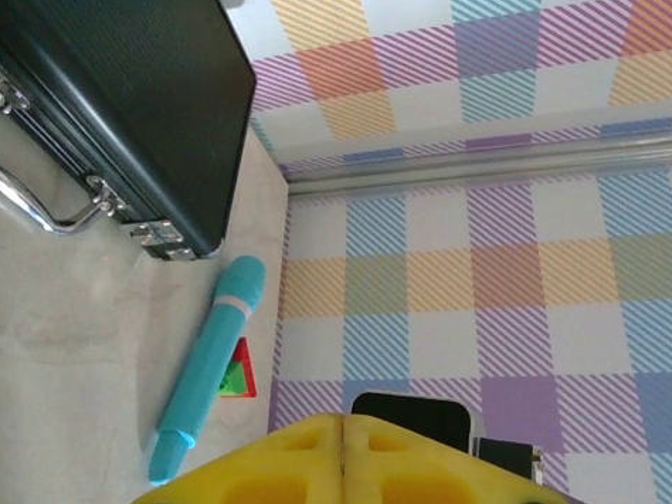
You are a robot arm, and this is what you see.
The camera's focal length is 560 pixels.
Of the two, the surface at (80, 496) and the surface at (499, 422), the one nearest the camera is the surface at (80, 496).
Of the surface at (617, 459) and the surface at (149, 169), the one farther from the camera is the surface at (617, 459).
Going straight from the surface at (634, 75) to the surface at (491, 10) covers 8.2in.
